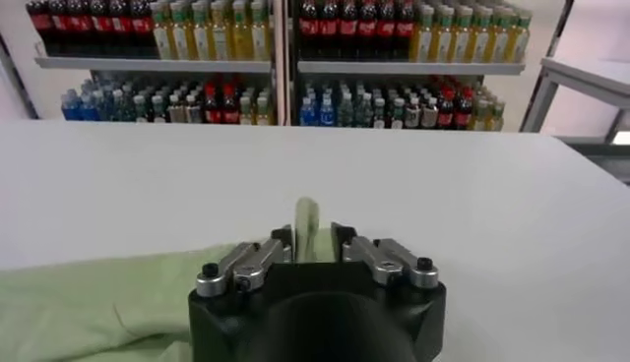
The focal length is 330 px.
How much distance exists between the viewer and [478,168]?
0.42 m

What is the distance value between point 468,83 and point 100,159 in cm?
152.1

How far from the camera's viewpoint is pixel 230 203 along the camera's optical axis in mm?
344

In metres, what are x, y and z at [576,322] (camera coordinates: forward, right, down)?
(0.234, 0.186, 0.099)

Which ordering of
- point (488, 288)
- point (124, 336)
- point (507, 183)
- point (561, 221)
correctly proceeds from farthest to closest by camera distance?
point (507, 183), point (561, 221), point (488, 288), point (124, 336)

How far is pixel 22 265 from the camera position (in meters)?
0.26

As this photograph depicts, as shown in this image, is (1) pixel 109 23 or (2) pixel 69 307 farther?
(1) pixel 109 23

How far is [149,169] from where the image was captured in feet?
1.30

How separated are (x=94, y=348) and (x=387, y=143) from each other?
39.9cm

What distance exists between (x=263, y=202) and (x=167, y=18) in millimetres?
1162

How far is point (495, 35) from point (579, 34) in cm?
99.1

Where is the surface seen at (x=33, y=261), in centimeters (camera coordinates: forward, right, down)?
(26.7, -23.5, 6.3)

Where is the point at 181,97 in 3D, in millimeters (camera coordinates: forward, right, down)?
(1340, -565, -359)

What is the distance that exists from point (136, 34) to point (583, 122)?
251.1 cm

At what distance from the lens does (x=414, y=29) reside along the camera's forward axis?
121.0 centimetres

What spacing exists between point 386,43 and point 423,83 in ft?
1.15

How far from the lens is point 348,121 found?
1353 mm

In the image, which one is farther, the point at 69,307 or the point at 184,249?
the point at 184,249

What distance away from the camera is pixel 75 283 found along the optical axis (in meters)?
0.25

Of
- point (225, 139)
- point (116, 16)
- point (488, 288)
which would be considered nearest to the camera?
point (488, 288)

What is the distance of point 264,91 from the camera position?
1401 millimetres

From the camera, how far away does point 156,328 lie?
8.62 inches

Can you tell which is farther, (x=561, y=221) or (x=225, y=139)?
(x=225, y=139)
